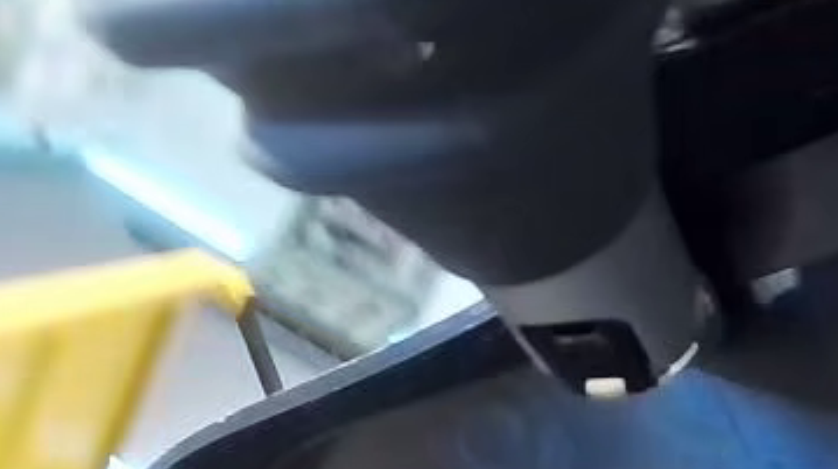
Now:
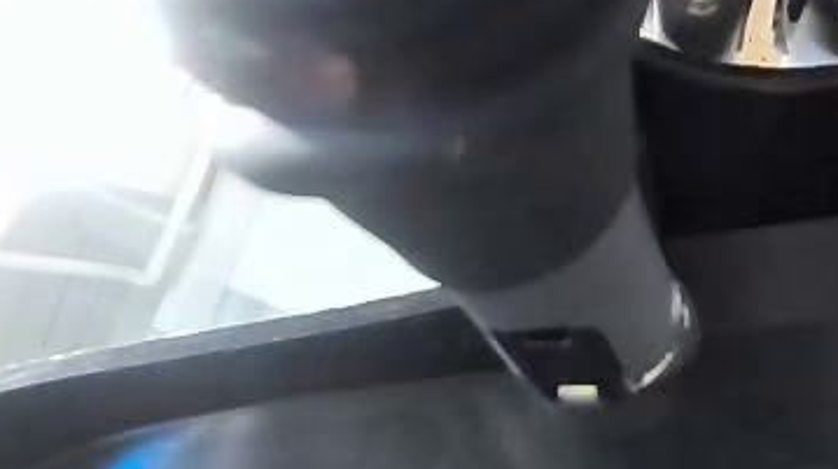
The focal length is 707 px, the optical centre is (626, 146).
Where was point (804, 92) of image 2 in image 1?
moved
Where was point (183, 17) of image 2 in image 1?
moved
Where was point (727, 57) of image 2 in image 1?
moved
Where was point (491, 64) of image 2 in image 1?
on the gripper
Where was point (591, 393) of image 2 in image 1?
on the gripper
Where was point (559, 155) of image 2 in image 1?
on the gripper
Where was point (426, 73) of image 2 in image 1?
on the gripper
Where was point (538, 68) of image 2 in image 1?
on the gripper
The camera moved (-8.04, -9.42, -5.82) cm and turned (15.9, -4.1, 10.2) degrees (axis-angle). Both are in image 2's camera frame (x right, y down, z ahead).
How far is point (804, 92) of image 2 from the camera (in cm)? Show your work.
Same point in image 1: it moved, so can't triangulate
Depth by eye ≈ 10.1 cm
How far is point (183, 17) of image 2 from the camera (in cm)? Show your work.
Same point in image 1: it moved, so can't triangulate
Depth by eye ≈ 5.0 cm
